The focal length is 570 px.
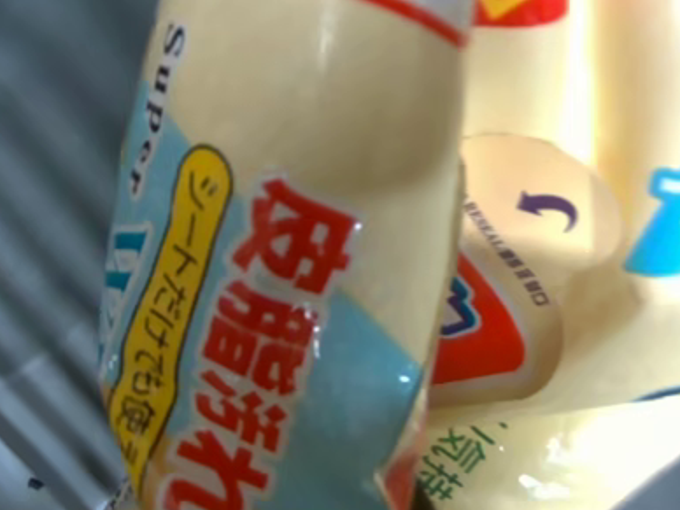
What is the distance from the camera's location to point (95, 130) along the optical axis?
103 millimetres

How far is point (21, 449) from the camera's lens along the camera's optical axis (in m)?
0.128

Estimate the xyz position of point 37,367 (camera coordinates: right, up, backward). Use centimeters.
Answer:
(-6.8, -2.5, -12.1)

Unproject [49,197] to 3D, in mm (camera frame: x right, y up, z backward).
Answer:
(-58, 11, -108)

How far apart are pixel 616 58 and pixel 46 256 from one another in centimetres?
11.1

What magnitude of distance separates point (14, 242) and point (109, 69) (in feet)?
0.139

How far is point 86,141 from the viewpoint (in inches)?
4.08

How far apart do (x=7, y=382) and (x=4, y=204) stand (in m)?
0.043

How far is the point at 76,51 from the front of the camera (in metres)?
0.098

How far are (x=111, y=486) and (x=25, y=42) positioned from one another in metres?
0.099

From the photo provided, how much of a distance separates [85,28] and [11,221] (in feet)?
0.138

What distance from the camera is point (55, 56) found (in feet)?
0.323

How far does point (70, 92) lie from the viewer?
0.330ft

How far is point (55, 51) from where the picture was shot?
0.098m

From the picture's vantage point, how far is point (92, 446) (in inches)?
4.99

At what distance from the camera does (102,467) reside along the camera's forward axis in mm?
128

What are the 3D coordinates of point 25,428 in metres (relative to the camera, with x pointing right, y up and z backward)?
(-0.073, -0.041, -0.126)
